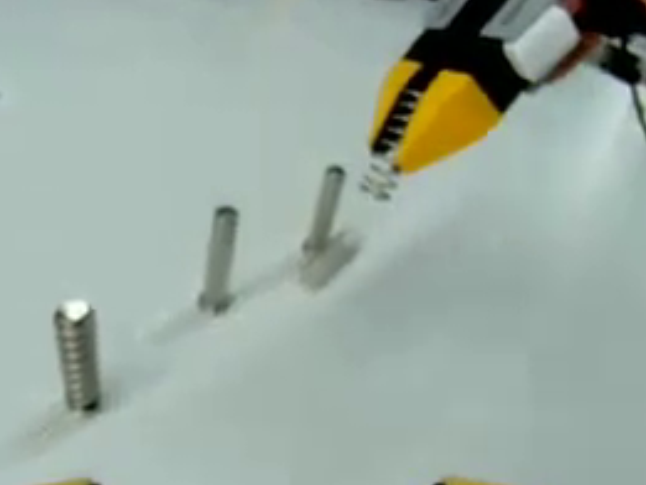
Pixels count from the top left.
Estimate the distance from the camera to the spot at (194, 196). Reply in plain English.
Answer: Somewhere near 34.5 cm.
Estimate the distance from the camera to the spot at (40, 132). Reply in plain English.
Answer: Somewhere near 37.2 cm.
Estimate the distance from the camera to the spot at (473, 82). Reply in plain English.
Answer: Somewhere near 19.7 cm.
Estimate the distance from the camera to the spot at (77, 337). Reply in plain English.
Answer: Somewhere near 17.0 cm.
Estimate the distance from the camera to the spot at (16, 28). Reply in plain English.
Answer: Somewhere near 59.7 cm.
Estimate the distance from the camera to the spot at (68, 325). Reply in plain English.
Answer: Somewhere near 16.6 cm.
